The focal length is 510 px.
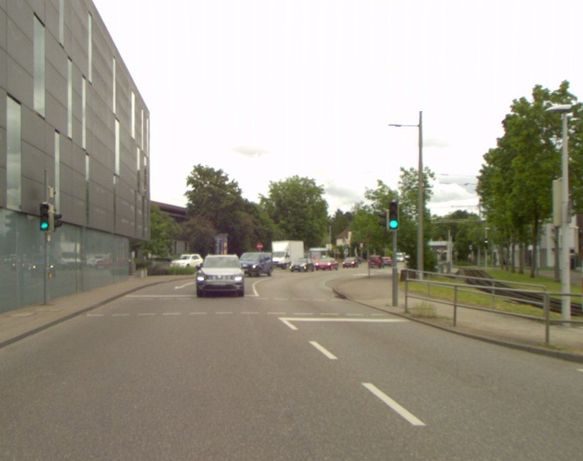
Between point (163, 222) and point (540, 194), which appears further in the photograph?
point (163, 222)

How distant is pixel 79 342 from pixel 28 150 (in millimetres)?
7800

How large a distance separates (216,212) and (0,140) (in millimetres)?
53469

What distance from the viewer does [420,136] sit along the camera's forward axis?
99.8 feet

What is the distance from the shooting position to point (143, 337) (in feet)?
32.8

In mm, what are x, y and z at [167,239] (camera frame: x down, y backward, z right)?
(836, -42827, -11198)

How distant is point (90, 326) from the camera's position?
1170 cm

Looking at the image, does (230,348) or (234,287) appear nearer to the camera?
(230,348)

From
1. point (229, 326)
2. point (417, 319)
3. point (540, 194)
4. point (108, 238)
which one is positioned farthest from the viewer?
point (540, 194)

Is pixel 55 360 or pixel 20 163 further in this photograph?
pixel 20 163

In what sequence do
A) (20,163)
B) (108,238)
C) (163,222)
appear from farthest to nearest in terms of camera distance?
(163,222) > (108,238) > (20,163)

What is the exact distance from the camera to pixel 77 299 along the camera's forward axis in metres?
17.9

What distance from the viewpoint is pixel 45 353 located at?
841cm

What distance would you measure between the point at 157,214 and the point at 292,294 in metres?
26.7

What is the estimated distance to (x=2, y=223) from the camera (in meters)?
12.6

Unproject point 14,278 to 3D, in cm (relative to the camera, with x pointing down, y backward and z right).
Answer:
(138, -1344, -809)

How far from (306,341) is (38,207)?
35.1 ft

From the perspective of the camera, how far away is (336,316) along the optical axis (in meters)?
12.6

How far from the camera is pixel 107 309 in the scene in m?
15.3

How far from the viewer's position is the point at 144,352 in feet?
27.9

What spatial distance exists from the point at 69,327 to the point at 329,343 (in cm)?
650

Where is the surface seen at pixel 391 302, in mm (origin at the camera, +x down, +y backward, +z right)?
(2261, -16301, 2846)

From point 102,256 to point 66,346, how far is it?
50.5 feet
